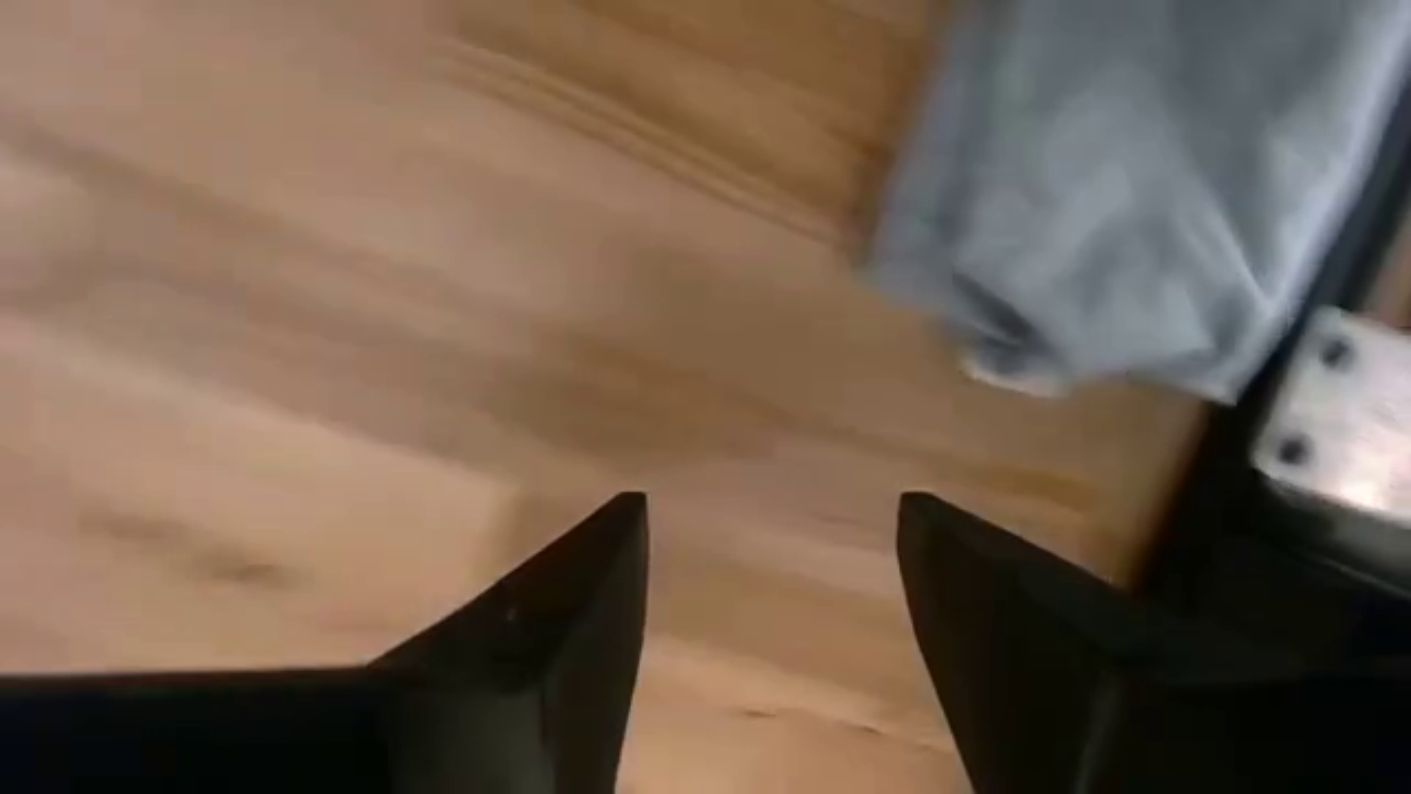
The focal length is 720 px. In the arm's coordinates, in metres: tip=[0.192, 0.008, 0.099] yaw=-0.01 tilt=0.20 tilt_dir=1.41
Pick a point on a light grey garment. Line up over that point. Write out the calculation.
Light grey garment: at (1125, 199)
Where the gripper would land: (741, 395)
Gap right in the picture ≈ 0.110 m
Gap up in the picture ≈ 0.060 m
Picture right, in the arm's axes = (cos(yaw), sin(yaw)) = (cos(-0.01), sin(-0.01)) = (1.000, -0.010)
Picture up, in the arm's axes = (-sin(yaw), cos(yaw)) = (0.010, 1.000)
Move = gap right · picture right + gap up · picture up = 0.110 · (1.000, -0.010) + 0.060 · (0.010, 1.000) = (0.111, 0.059) m
Goal = tip + move = (0.192, 0.008) + (0.111, 0.059) = (0.303, 0.067) m
Distance to move = √(0.111² + 0.059²) = 0.126 m
Already lined up (within 0.02 m)? 0.126 ≥ 0.02, so no
